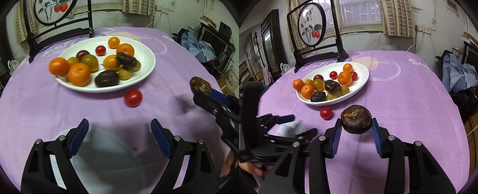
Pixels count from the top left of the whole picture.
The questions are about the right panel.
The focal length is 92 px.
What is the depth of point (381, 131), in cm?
8.9
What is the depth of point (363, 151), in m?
0.142
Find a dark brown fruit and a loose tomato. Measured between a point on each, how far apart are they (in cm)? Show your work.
Dark brown fruit: pixel (356, 119), depth ≈ 10.8 cm
Loose tomato: pixel (326, 113), depth ≈ 19.8 cm
Difference in the image plane ≈ 7.0 cm
Depth difference = 19.8 - 10.8 = 9.0 cm
Distance = √(difference in the image plane² + depth difference²) = √(7.0² + 9.0²) = 11.4 cm
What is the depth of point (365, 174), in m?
0.109
